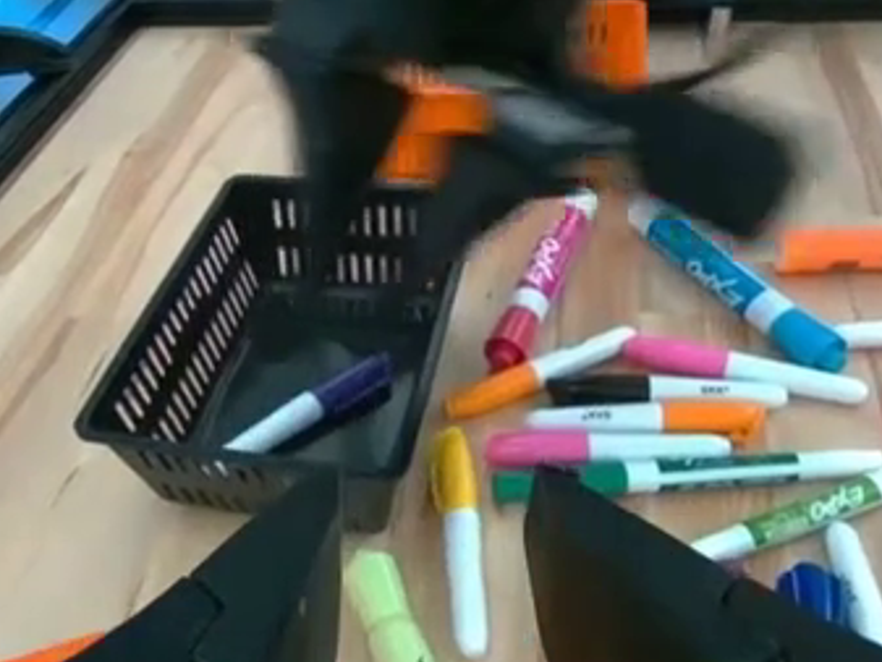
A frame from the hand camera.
find the forward offset of the purple marker at x=317, y=399 from the fingertips along the approach axis
Round it. Answer in a sentence. The gripper's remaining advance to be level with the purple marker at x=317, y=399 is 20 cm.
Determine if the end effector, advanced 40 cm along its pointing direction, would still be short of the black basket at x=281, y=357. no
Does the hand's line of travel pass the purple marker at x=317, y=399 at a distance of 5 cm or less? no
